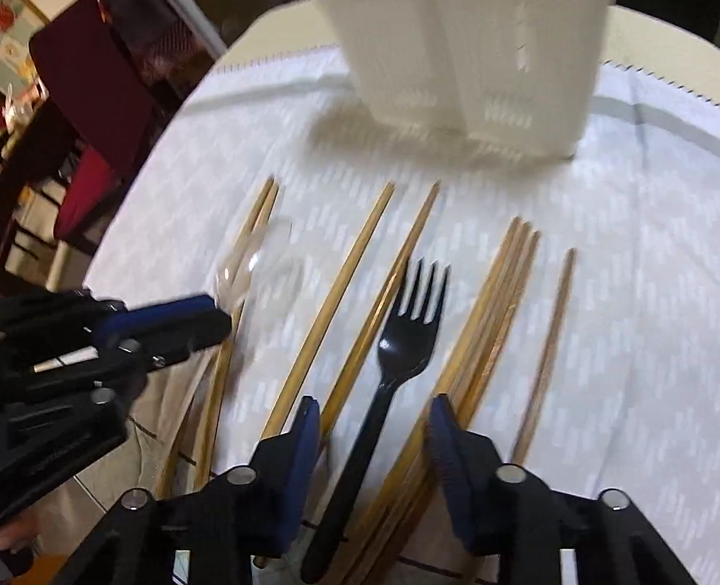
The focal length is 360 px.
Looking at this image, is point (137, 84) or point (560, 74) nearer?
point (560, 74)

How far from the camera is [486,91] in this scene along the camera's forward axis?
0.550 feet

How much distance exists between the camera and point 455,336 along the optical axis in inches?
7.11

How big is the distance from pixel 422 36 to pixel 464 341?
0.533 ft

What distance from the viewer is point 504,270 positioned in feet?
0.595

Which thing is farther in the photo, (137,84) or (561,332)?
(137,84)

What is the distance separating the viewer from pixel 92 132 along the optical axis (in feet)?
2.428

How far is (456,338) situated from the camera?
0.181 m

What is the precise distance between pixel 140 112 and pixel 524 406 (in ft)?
4.534

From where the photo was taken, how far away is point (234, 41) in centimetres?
90.1

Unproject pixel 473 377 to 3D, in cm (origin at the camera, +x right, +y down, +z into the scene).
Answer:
(6.0, 4.4, 18.1)

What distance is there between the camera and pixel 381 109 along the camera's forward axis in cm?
22.4

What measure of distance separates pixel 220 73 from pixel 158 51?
94.5 centimetres

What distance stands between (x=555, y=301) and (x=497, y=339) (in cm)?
3.9

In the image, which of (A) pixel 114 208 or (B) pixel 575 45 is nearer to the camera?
(B) pixel 575 45

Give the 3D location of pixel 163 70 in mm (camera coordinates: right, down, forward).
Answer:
(-725, -837, 1003)

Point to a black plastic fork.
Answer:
(399, 356)

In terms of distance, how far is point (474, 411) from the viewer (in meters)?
0.176
